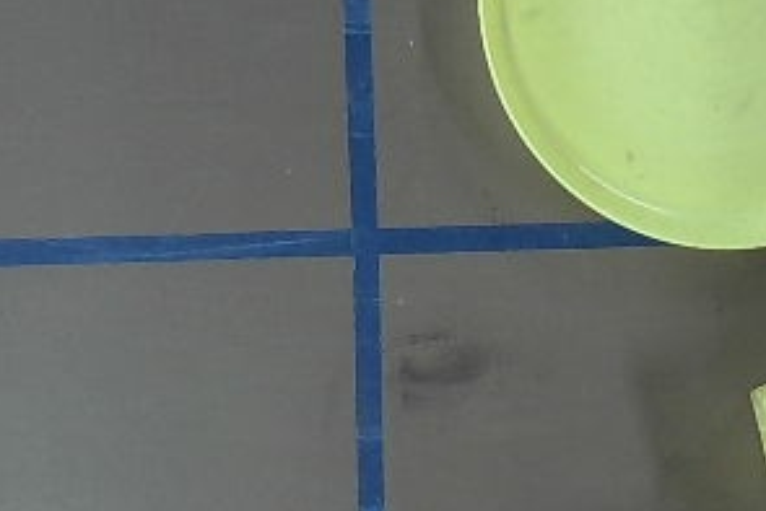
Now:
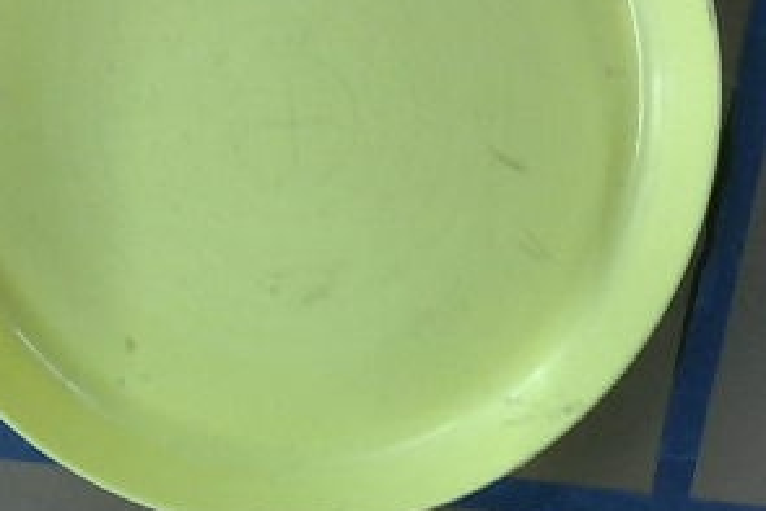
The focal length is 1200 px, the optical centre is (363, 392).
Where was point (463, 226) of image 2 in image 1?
out of view
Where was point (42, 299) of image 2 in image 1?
[574, 135]
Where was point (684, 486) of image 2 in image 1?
out of view
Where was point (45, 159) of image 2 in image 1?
[569, 46]
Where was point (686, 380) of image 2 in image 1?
out of view
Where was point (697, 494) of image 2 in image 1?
out of view
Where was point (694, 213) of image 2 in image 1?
out of view
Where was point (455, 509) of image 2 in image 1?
out of view
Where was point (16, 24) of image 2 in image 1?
out of view
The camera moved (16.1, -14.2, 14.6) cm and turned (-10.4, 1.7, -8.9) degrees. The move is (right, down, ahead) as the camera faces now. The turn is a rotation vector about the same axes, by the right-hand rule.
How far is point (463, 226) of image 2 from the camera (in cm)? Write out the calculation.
Match in image 1: out of view, so can't triangulate
Depth ≈ 28.0 cm
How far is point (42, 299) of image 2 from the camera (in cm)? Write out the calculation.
Match in image 1: (574, 135)
Lens distortion: small
With the camera's turn undone = (574, 135) rotated by (10.4, -1.7, 8.9) degrees = (605, -66)
Shift in x = 605 - 42 = 563 px
Pixels from centre = 605 - 363 = 242 px
Depth = (focal length * move right - pixels from centre * move ahead) / shift = (1200 * 16.1 - 242 * 14.6) / 563 = (19320 - 3533.2) / 563 = 15786.8 / 563 = 28.0 cm
